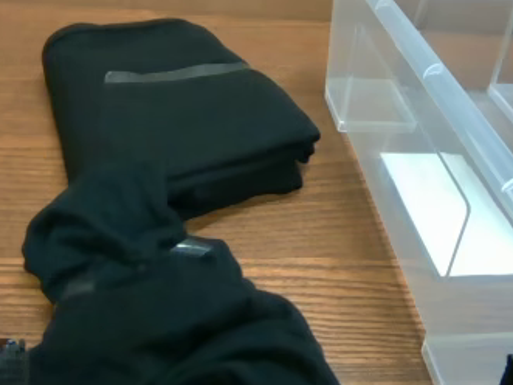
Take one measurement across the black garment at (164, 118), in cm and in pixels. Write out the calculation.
Actual span: about 16.9 cm
Edge pixels: (58, 125), (300, 110)
Span in the image = sqrt((300 - 58)^2 + (125 - 110)^2) = 242 px
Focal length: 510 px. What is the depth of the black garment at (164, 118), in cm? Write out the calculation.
Depth = focal length * actual span / span in the image = 510 * 16.9 / 242 = 35.6 cm
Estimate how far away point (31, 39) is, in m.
0.492
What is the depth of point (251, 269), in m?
0.305
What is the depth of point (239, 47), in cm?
52.5
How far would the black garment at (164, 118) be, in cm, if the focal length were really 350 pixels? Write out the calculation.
Depth = focal length * actual span / span in the image = 350 * 16.9 / 242 = 24.4 cm
